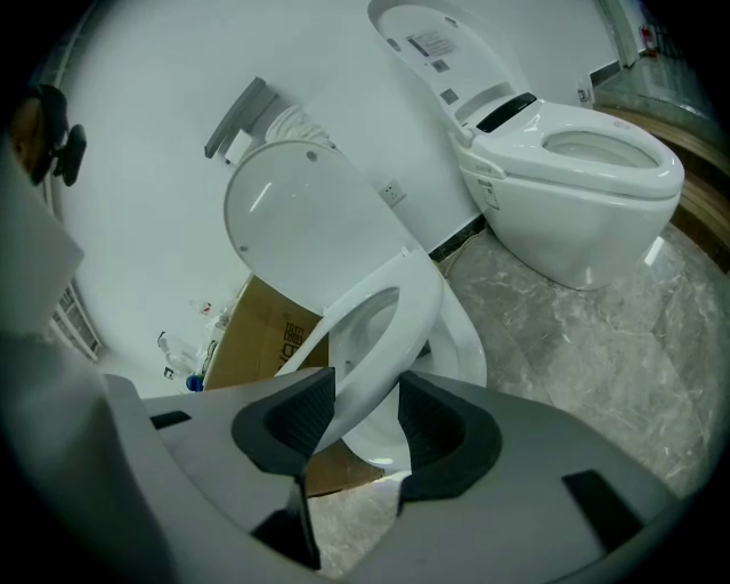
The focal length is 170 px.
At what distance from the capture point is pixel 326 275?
43.4cm

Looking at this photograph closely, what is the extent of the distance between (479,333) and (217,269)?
3.815 feet

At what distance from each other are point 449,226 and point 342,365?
731mm

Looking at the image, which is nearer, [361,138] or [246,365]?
[246,365]

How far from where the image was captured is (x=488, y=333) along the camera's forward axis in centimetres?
53.0

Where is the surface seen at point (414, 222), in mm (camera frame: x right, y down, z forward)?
(203, -271, 709)

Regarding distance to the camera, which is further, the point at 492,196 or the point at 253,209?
the point at 492,196

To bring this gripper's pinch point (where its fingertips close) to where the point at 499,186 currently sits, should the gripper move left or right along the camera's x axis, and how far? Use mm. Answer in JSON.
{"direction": "right", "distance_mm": 354}

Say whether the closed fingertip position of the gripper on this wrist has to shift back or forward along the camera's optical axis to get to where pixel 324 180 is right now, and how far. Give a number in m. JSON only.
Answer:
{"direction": "forward", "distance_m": 0.192}

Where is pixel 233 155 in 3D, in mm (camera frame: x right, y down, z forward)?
(-415, -403, 377)

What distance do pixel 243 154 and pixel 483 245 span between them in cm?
101.3

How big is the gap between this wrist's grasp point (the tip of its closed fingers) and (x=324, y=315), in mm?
408

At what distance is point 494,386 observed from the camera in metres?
0.427

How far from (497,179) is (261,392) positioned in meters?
0.569

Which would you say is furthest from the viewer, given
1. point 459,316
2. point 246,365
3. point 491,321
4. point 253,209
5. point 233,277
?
point 233,277

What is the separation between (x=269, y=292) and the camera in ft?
2.047

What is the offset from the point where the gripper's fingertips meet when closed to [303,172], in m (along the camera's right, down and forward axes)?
(-0.114, -0.270, 0.180)

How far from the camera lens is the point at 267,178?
0.285 m

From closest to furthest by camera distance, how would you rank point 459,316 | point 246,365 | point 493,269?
1. point 459,316
2. point 246,365
3. point 493,269

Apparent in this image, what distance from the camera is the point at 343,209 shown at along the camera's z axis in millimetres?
335

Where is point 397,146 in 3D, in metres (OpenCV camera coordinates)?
(0.105, -0.486, 0.504)

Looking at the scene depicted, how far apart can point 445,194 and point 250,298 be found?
85.4 centimetres

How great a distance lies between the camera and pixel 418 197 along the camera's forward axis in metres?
0.637

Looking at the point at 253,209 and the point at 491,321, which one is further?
the point at 491,321

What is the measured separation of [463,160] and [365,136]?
32.6 centimetres

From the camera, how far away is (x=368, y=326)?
1.633 feet

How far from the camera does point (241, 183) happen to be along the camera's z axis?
281 mm
